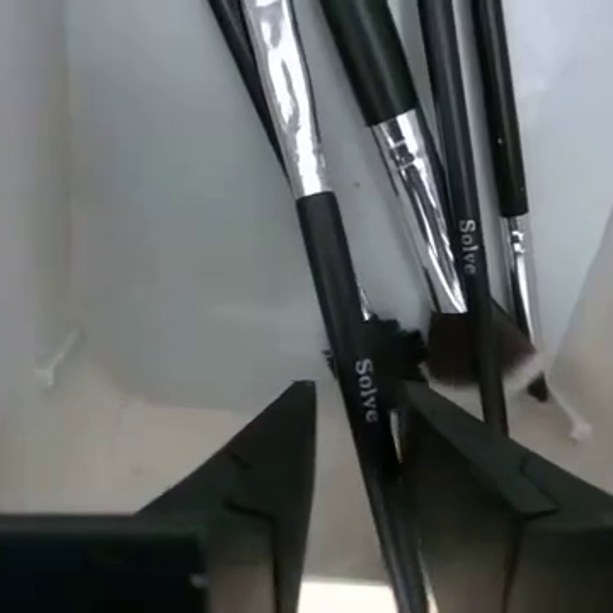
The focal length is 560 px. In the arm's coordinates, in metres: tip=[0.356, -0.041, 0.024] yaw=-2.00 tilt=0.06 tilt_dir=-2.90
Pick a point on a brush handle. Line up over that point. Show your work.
Brush handle: pixel (349, 343)
Where the gripper would land: (360, 404)
Offset right in the picture ≈ -0.004 m
Offset up in the picture ≈ 0.015 m
Picture right, in the arm's axes = (cos(yaw), sin(yaw)) = (cos(-2.00), sin(-2.00)) = (-0.416, -0.909)
Picture up, in the arm's axes = (-sin(yaw), cos(yaw)) = (0.909, -0.416)
Move = offset right × picture right + offset up × picture up = -0.004 × (-0.416, -0.909) + 0.015 × (0.909, -0.416) = (0.015, -0.003) m
Goal = tip + move = (0.356, -0.041) + (0.015, -0.003) = (0.371, -0.044) m
Length of the move = √(0.015² + (-0.003)²) = 0.015 m
Lined up already (within 0.02 m)? 0.015 < 0.02, so yes
